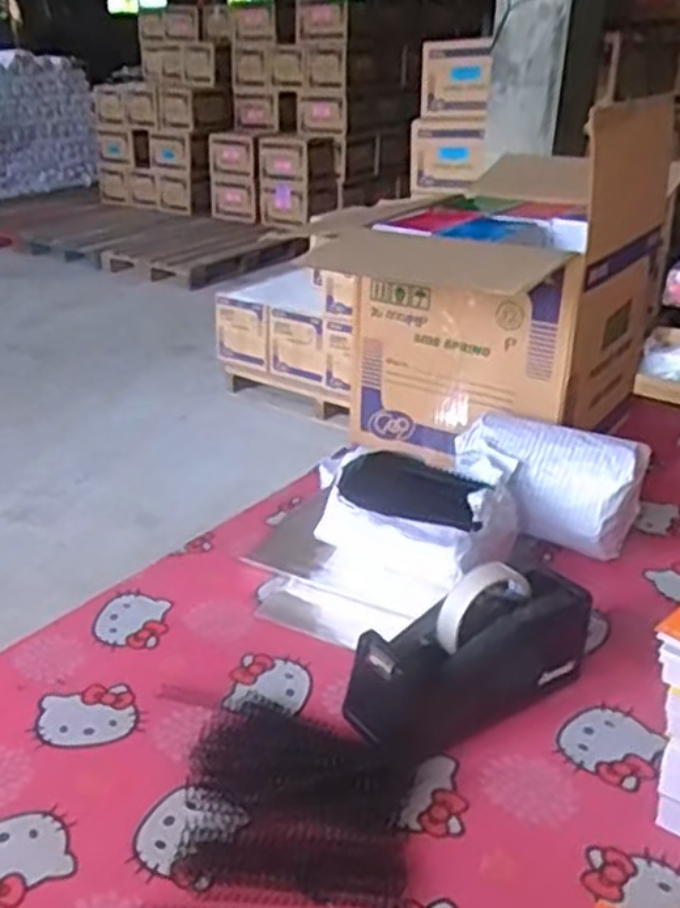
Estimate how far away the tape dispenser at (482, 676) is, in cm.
67.4
